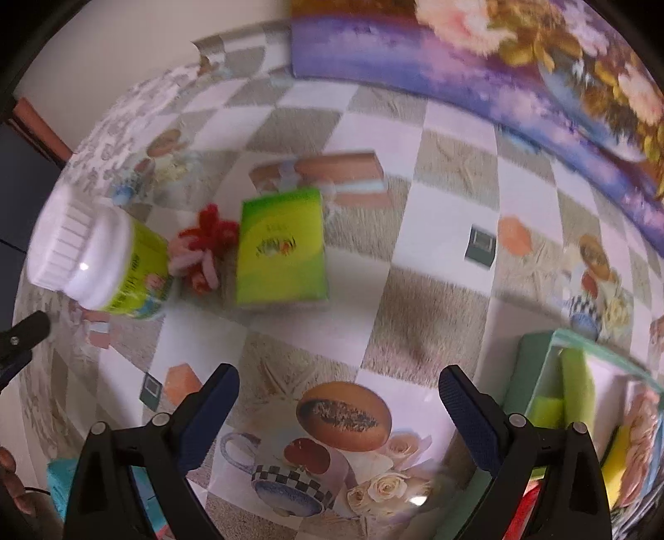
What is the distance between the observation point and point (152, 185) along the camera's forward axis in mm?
176

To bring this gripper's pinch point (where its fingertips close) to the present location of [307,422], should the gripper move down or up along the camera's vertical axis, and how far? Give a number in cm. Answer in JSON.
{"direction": "down", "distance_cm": 3.6}

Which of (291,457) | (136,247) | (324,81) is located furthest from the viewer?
(324,81)

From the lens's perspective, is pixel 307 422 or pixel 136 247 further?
pixel 307 422

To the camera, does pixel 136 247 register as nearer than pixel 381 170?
Yes

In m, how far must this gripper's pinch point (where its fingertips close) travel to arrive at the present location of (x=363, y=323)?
0.026

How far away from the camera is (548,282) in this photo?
0.442ft

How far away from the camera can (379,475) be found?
11.8 cm

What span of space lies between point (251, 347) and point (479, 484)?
0.515 ft

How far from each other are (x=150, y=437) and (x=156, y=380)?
11.2 cm

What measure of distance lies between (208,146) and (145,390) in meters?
0.207

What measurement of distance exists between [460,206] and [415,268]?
2.28 inches

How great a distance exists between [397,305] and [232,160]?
16.6cm

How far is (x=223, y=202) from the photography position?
0.163 m

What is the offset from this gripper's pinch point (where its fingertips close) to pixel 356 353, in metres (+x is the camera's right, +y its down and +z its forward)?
(0.010, -0.003, 0.006)

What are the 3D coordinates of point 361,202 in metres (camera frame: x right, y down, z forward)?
(0.016, -0.057, 0.155)

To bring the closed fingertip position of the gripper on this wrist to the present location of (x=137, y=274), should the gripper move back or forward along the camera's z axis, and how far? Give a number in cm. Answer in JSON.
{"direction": "back", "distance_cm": 2.5}

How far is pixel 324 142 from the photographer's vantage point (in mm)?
169

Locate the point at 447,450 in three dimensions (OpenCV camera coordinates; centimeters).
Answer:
(6.5, 9.3, 11.9)

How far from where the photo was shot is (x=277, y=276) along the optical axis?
0.407ft

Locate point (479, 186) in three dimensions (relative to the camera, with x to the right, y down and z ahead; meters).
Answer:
(0.104, -0.077, 0.153)

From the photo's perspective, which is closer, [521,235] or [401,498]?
[401,498]

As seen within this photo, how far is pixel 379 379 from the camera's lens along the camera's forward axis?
132mm

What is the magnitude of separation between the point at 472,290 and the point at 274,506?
0.606ft

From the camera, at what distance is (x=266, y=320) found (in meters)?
0.142

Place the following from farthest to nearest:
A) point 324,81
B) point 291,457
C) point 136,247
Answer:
point 324,81, point 291,457, point 136,247

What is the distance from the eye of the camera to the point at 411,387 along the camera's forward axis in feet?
0.425
